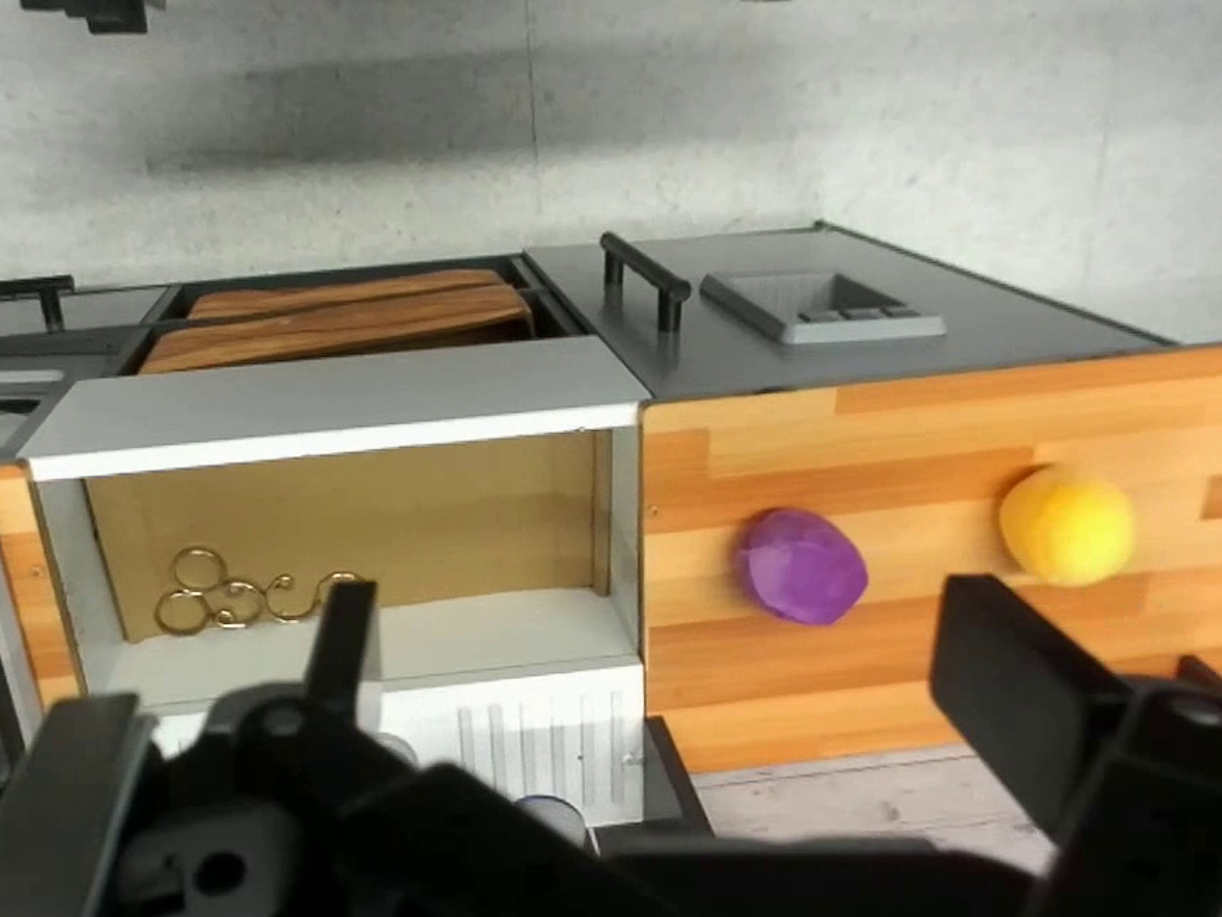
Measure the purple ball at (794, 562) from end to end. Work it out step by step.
True span ~ 6.8 cm
Endpoints: (754, 522), (844, 612)
Apparent span = sqrt((844 - 754)**2 + (612 - 522)**2) = 127 px
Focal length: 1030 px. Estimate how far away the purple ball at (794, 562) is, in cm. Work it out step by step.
Distance = focal length * true span / apparent span = 1030 * 6.8 / 127 = 55.1 cm
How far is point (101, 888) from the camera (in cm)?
8.9
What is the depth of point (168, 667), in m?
0.648
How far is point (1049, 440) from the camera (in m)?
0.563
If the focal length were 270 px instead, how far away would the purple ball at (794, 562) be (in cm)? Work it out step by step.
Distance = focal length * true span / apparent span = 270 * 6.8 / 127 = 14.5 cm
